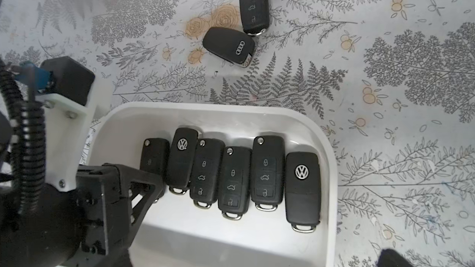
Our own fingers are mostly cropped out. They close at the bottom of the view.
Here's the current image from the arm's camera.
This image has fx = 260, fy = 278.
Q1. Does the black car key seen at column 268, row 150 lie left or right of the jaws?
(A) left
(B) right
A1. (B)

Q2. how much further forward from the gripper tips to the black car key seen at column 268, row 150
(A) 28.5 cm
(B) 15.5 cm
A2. (B)

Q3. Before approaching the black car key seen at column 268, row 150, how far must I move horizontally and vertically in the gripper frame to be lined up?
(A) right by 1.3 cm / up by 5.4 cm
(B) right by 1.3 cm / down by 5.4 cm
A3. (B)

